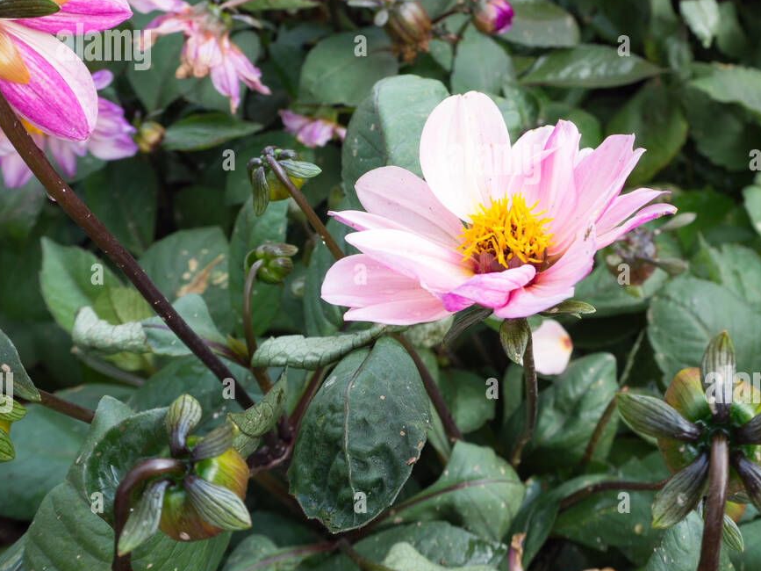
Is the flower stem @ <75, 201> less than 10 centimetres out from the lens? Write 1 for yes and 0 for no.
0
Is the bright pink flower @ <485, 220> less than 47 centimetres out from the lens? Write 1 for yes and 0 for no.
1
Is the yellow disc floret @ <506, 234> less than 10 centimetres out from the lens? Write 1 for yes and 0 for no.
0
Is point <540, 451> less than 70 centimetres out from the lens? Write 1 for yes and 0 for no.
1
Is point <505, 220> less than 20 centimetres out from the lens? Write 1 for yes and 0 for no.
0
